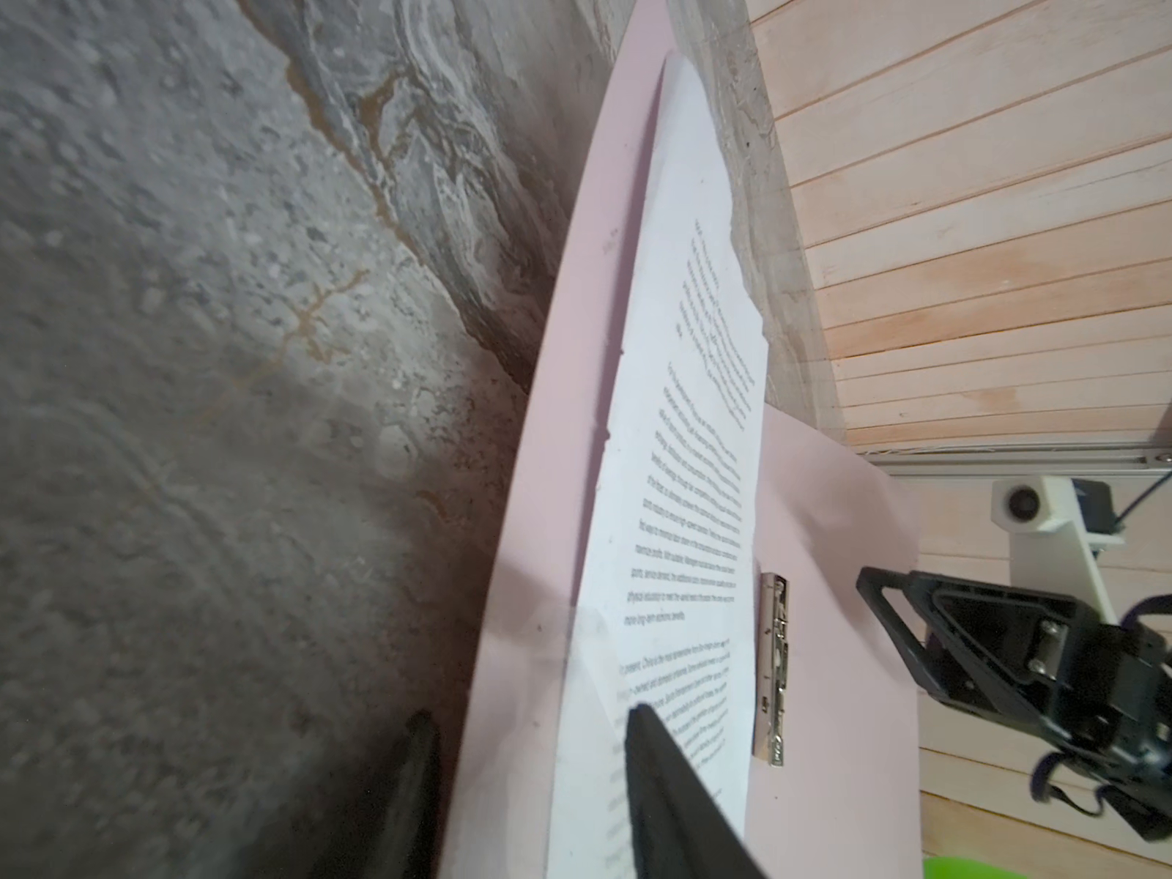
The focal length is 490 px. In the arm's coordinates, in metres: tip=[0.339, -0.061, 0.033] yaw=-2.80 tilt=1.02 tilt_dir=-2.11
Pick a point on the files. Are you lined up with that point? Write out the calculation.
Files: at (680, 496)
Where the gripper would land if lowered vertically: (509, 731)
Offset right in the image ~ 0.084 m
Offset up in the image ~ 0.045 m
Image right, in the arm's axes = (cos(yaw), sin(yaw)) = (cos(-2.80), sin(-2.80)) = (-0.942, -0.335)
Image up, in the arm's axes = (-sin(yaw), cos(yaw)) = (0.335, -0.942)
Move = offset right * image right + offset up * image up = 0.084 * (-0.942, -0.335) + 0.045 * (0.335, -0.942) = (-0.064, -0.071) m
Goal = tip + move = (0.339, -0.061) + (-0.064, -0.071) = (0.275, -0.132) m
Length of the move = sqrt((-0.064)**2 + (-0.071)**2) = 0.096 m
Lined up (within 0.02 m)? 0.096 >= 0.02, so no
